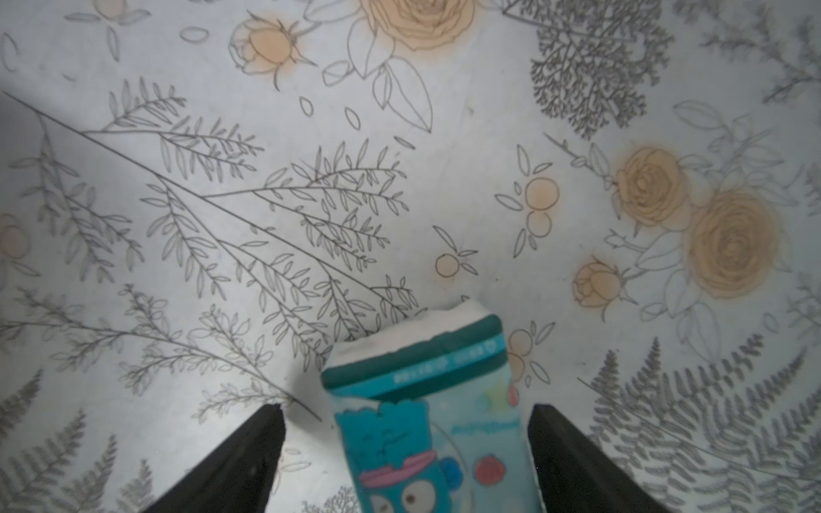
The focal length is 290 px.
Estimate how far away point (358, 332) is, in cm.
10.2
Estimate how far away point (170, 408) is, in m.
0.099
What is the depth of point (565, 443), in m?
0.078
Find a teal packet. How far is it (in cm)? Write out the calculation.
Pixel: (417, 383)
Edges: (342, 444), (518, 403)
Span in the image = sqrt((518 - 342)^2 + (444 - 403)^2) = 181 px
Real span ≈ 5.0 cm
Distance = focal length * real span / span in the image = 290 * 5.0 / 181 = 8.0 cm
